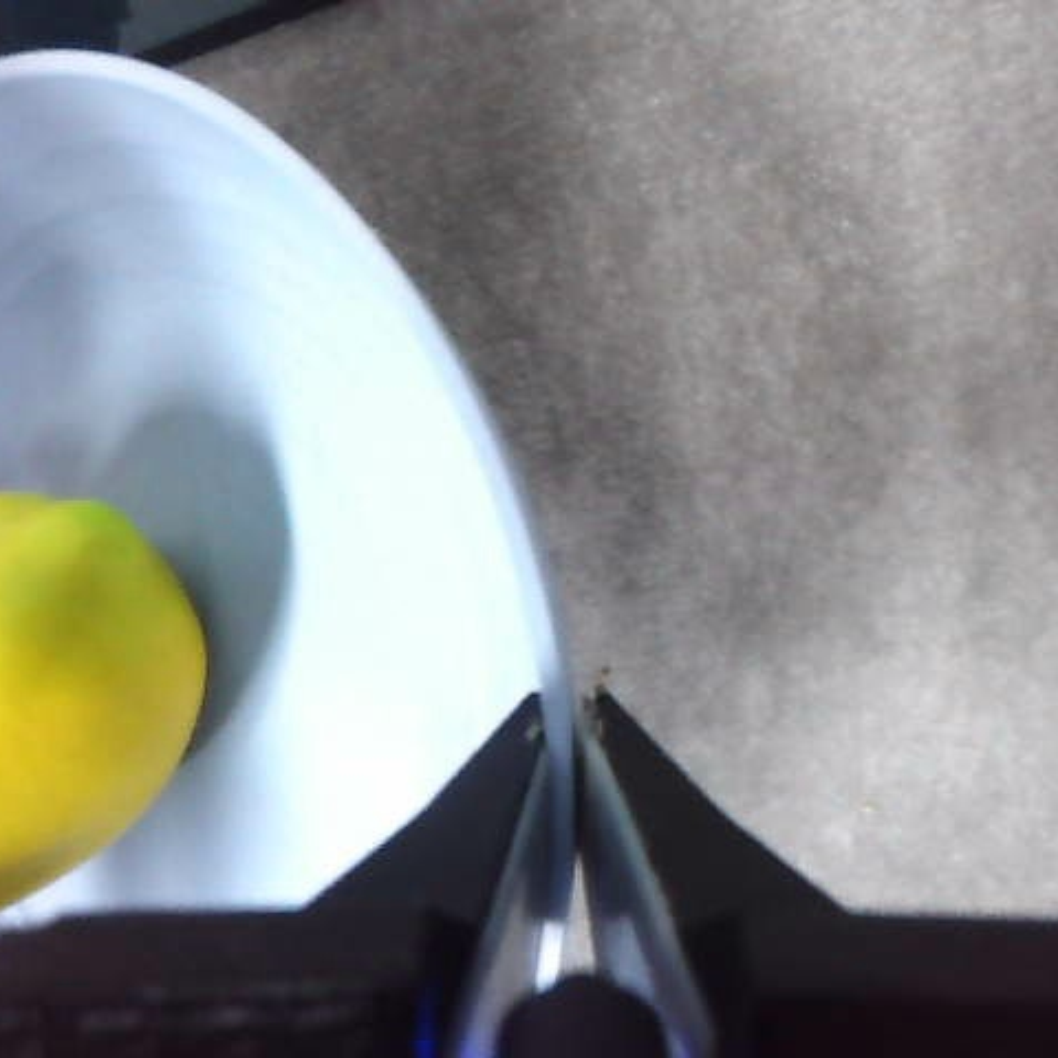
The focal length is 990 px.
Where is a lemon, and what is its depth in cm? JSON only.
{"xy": [9, 695], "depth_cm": 15.4}
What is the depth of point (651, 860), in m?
0.087
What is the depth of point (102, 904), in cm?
19.9
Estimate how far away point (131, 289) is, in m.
0.177
